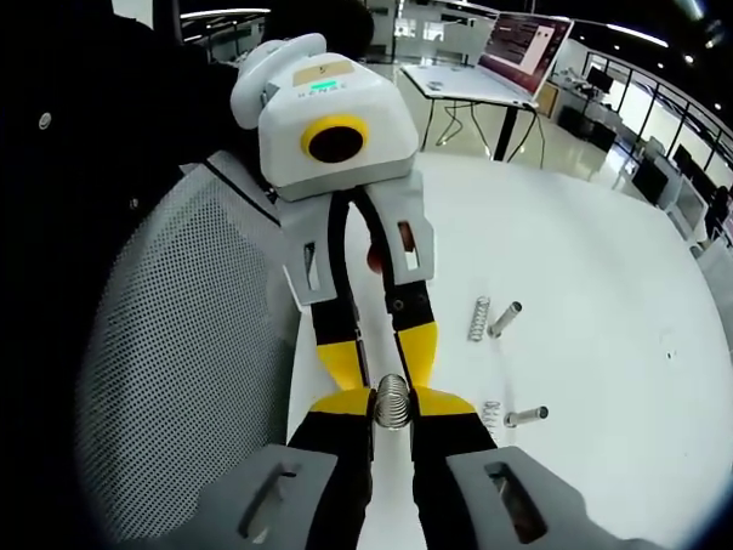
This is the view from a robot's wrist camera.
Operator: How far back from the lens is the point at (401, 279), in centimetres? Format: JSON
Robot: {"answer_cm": 13.1}
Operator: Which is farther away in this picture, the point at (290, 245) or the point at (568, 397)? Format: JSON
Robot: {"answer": "point at (568, 397)"}
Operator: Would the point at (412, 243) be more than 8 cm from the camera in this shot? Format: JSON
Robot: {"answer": true}
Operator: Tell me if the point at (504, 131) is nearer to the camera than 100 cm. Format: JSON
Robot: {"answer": true}
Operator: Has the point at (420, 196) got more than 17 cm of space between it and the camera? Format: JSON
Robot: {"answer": false}
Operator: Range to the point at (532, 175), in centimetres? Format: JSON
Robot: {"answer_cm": 45.0}
